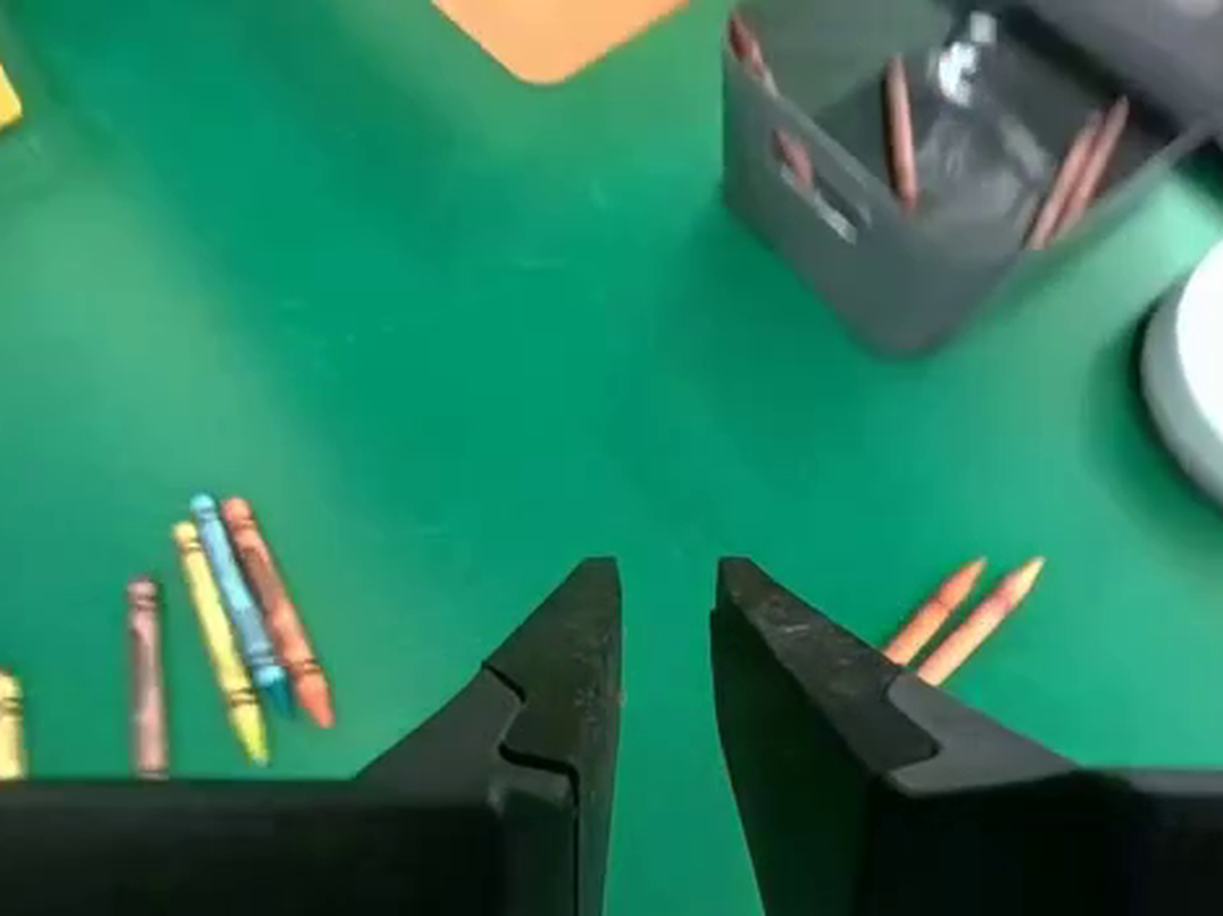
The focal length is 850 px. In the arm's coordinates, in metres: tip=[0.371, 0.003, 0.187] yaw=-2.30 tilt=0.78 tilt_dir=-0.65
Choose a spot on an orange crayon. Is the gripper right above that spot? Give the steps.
Orange crayon: pixel (256, 560)
Going straight down, the gripper lands at: (675, 744)
Error right in the picture ≈ -0.149 m
Error up in the picture ≈ 0.063 m
Picture right, in the arm's axes = (cos(yaw), sin(yaw)) = (cos(-2.30), sin(-2.30)) = (-0.666, -0.746)
Picture up, in the arm's axes = (-sin(yaw), cos(yaw)) = (0.746, -0.666)
Move = error right × picture right + error up × picture up = -0.149 × (-0.666, -0.746) + 0.063 × (0.746, -0.666) = (0.146, 0.069) m
Target = tip + move = (0.371, 0.003) + (0.146, 0.069) = (0.517, 0.072) m
Distance to move = √(0.146² + 0.069²) = 0.161 m
Lined up (within 0.02 m)? 0.161 ≥ 0.02, so no
